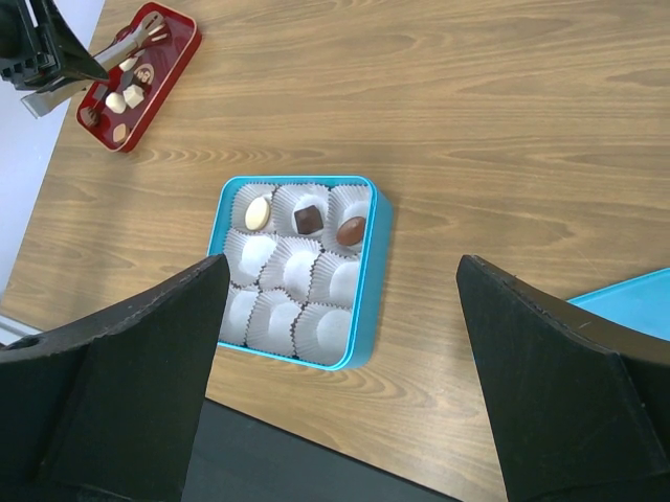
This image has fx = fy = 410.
point-to-point distance the point at (290, 277)–the square teal box at (374, 274) - 9.6 centimeters.
the point at (272, 189) ↔ the point at (490, 93) distance - 25.4 centimeters.
the square teal box at (374, 274) depth from viewpoint - 39.8 centimeters.
which farther the point at (601, 372) vs the point at (237, 436) - The point at (237, 436).
